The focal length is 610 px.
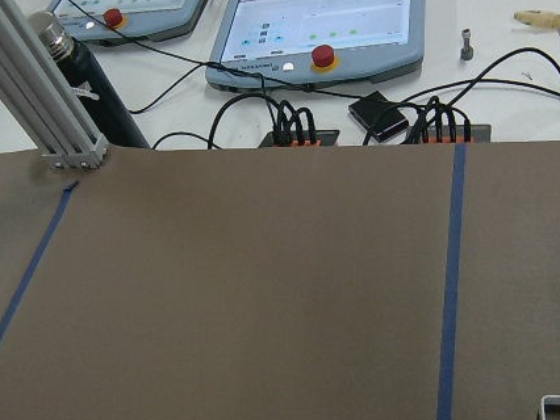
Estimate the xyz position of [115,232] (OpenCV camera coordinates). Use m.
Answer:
(-0.162, 0.023, 0.599)

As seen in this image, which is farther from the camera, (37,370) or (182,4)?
(182,4)

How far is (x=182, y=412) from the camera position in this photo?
465 millimetres

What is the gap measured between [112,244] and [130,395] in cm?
16.2

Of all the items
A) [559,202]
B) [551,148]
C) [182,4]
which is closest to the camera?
[559,202]

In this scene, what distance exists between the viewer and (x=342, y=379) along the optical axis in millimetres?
449

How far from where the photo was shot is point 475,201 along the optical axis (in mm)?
518

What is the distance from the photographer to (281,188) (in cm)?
58.2

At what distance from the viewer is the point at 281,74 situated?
804 millimetres

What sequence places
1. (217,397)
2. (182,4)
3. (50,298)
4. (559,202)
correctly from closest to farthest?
(217,397), (559,202), (50,298), (182,4)

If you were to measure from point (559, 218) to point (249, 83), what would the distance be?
458mm

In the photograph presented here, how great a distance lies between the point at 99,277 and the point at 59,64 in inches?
9.27

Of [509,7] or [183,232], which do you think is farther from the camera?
[509,7]

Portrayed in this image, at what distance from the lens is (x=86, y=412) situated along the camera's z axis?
19.11 inches

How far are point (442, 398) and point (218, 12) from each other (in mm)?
749

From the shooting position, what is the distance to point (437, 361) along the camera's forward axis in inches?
17.33

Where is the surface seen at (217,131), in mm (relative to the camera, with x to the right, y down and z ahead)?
(-83, -103, 812)

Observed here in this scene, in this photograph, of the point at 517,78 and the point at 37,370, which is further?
the point at 517,78

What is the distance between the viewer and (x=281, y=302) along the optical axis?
19.84 inches

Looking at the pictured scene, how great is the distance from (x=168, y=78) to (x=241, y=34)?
0.125m

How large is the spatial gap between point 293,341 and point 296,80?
413 mm

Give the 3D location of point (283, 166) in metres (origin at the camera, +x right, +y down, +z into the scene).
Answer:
(0.003, -0.043, 0.599)

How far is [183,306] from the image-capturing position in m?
0.525
